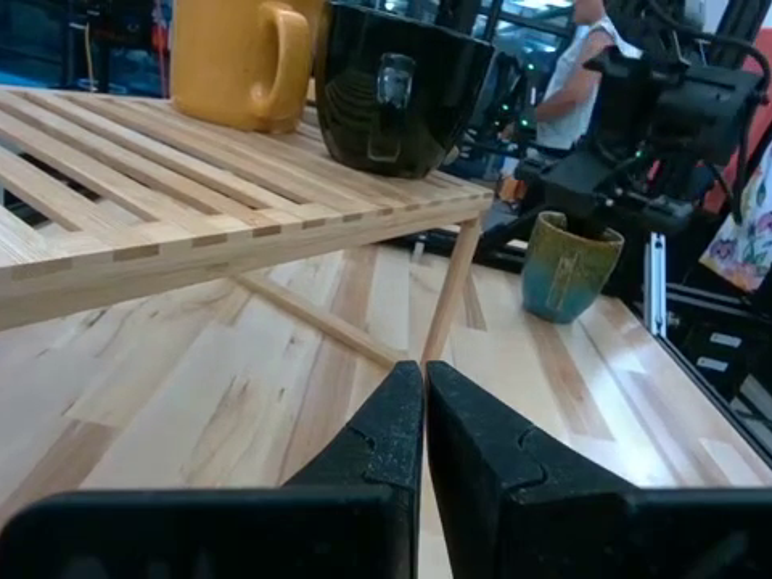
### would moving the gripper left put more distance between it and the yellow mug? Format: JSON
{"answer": false}

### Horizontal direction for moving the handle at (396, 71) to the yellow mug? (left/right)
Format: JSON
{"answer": "left"}

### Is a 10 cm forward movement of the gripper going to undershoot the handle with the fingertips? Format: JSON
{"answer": true}

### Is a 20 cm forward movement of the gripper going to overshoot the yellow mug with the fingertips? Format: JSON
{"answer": false}

